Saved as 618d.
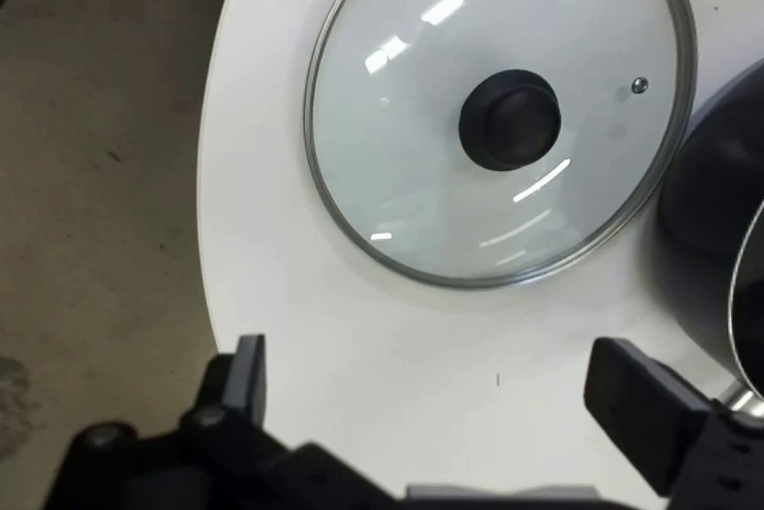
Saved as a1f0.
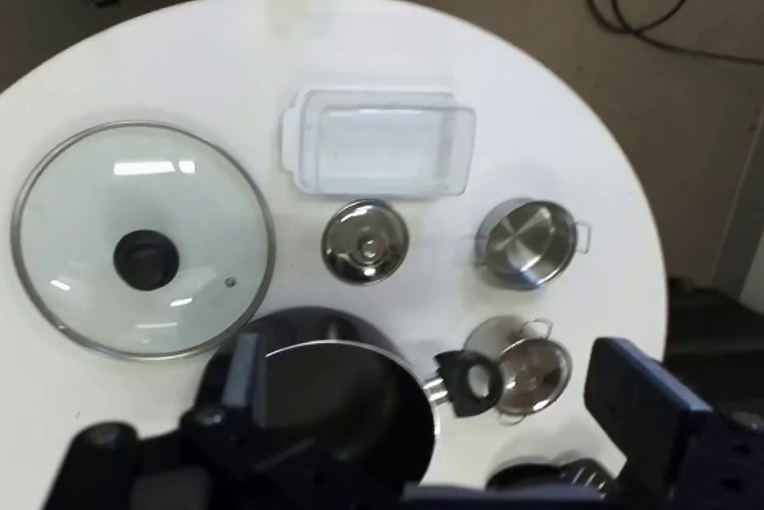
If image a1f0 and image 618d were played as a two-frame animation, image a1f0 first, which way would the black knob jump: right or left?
right
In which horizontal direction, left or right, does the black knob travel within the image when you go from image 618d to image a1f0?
left
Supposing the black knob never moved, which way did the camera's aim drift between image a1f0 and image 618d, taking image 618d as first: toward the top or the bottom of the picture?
the top
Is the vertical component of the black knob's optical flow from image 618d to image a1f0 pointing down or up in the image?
down
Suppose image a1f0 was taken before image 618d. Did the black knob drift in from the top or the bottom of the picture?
the bottom
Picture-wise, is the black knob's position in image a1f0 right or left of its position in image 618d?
left
